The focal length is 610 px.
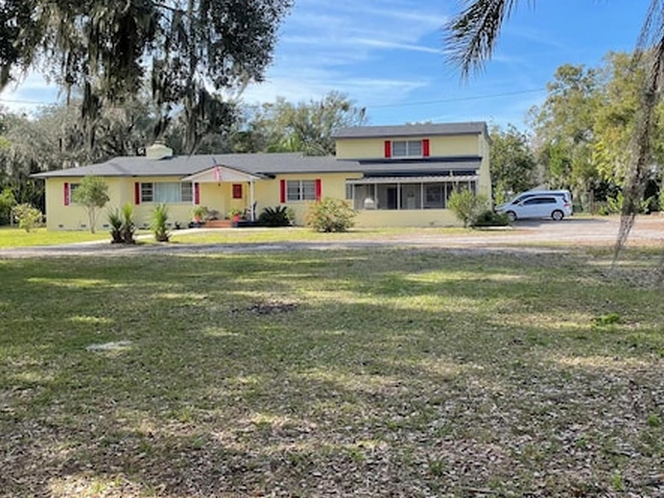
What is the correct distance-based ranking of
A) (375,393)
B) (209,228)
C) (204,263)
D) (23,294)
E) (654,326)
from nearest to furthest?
(375,393)
(654,326)
(23,294)
(204,263)
(209,228)

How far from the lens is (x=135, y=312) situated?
7898mm

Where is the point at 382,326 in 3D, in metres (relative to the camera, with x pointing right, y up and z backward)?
(0.55, -0.83, -6.60)

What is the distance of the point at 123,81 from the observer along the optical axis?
440 inches

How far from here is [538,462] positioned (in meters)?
3.17

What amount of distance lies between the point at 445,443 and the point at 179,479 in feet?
4.71

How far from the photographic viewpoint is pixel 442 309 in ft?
24.5

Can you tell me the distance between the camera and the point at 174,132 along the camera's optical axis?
34.9 meters

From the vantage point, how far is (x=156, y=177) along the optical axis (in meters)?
30.5

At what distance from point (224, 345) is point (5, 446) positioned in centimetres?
244

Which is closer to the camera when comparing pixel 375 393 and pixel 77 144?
pixel 375 393

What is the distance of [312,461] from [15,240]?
22.8 meters

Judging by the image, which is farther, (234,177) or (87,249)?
(234,177)

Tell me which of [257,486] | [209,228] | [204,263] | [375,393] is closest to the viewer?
[257,486]

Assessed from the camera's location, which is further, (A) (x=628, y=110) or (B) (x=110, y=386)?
(A) (x=628, y=110)

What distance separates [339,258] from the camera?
13962 mm

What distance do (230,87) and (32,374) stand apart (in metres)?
7.06

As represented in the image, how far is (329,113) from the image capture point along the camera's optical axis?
51188 mm

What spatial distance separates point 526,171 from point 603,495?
148 ft

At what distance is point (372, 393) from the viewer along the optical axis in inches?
171

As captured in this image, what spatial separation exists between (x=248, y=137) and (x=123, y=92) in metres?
37.8

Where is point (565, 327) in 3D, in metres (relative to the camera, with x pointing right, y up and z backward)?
(2.43, -0.82, -6.26)

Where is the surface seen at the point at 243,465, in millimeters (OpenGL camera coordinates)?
(-455, -1126, -3280)
